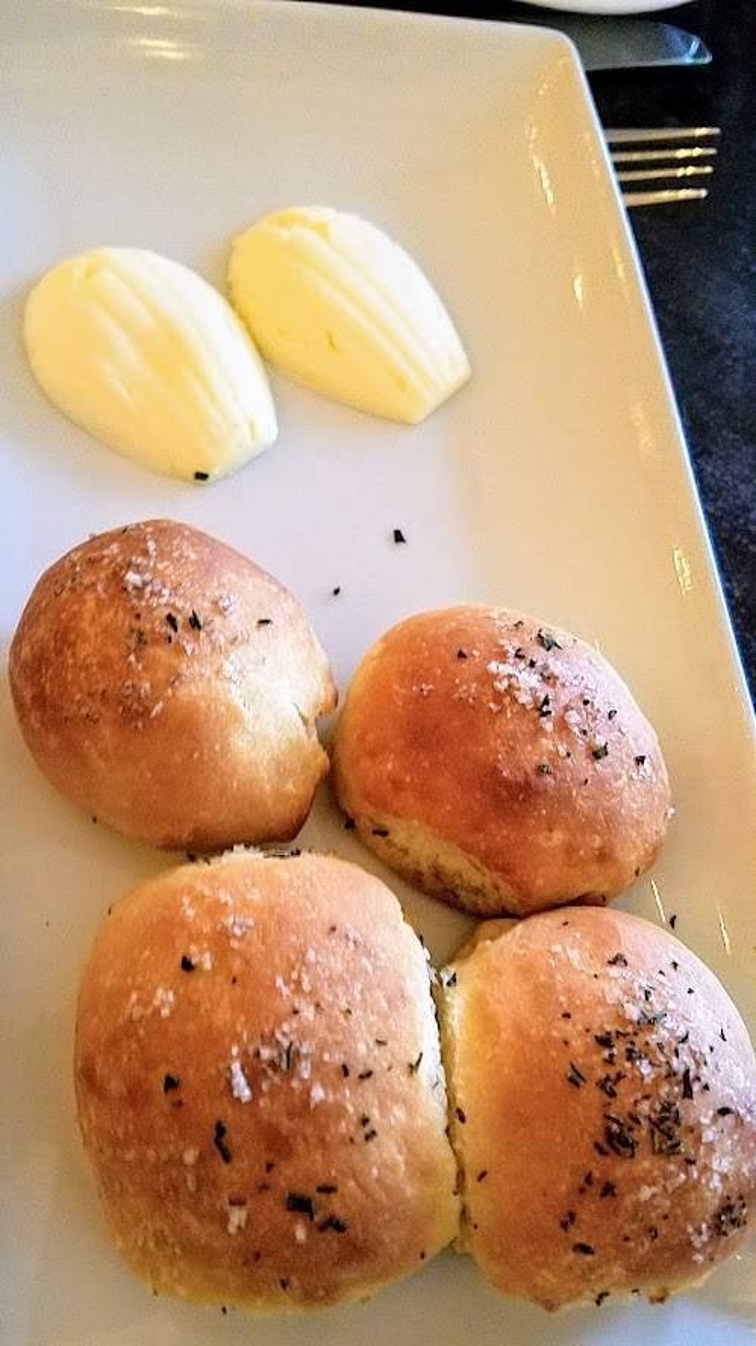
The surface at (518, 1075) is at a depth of 27.5 centimeters.
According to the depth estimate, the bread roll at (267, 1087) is 26.3 centimeters from the camera.
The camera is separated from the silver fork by 41.5 centimeters.
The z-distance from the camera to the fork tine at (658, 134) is 41.5 centimeters.
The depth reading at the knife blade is 41.5 centimeters.
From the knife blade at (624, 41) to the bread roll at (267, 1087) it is 30.8 centimeters.
